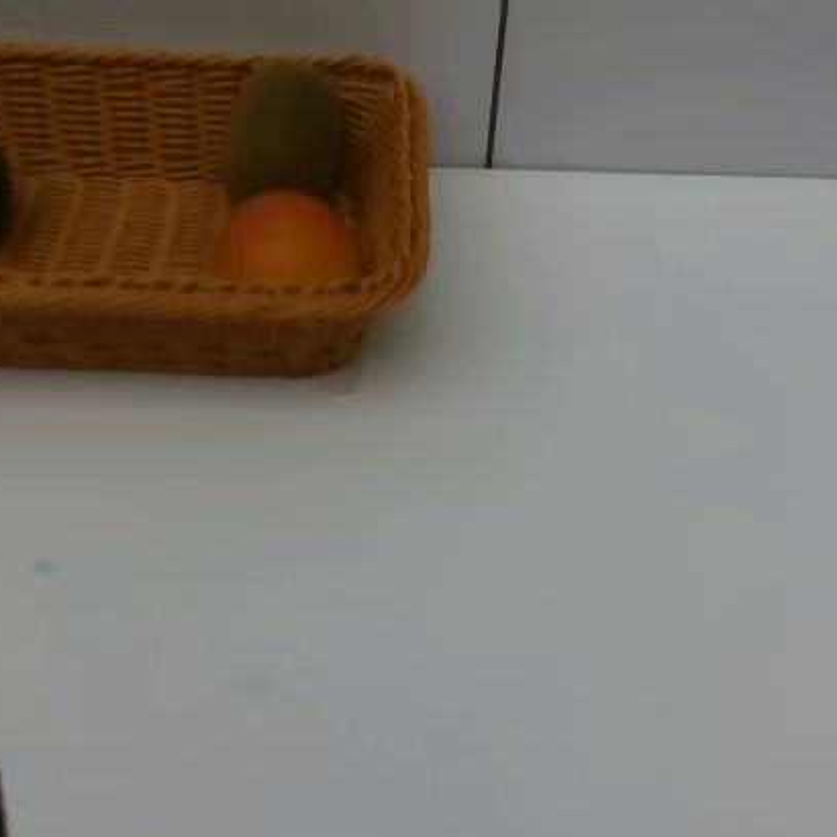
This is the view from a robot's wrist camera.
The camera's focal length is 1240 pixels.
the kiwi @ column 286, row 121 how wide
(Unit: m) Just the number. 0.055
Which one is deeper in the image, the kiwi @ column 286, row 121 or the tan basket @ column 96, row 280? kiwi
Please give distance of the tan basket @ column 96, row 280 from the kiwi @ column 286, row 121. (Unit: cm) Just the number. 14.2
